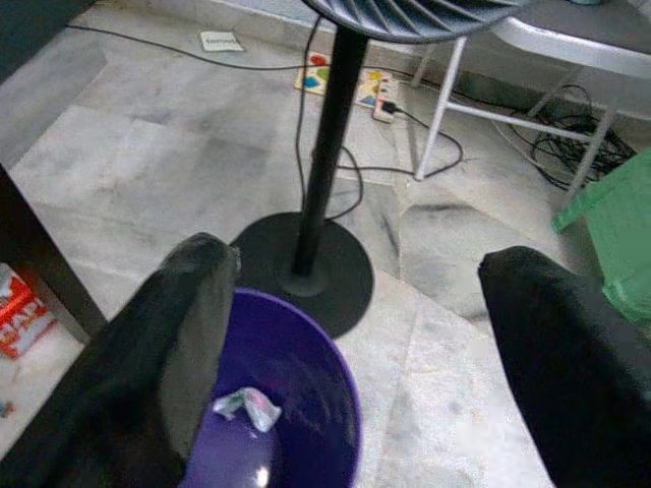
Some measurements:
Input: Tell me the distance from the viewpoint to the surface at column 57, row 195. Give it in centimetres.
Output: 80 cm.
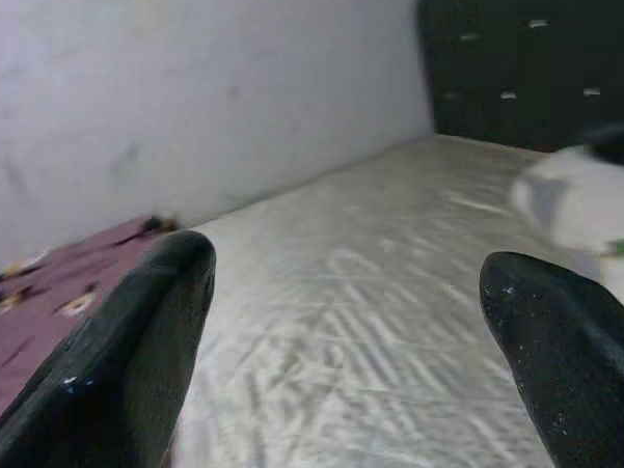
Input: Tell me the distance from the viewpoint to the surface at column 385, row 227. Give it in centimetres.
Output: 103 cm.
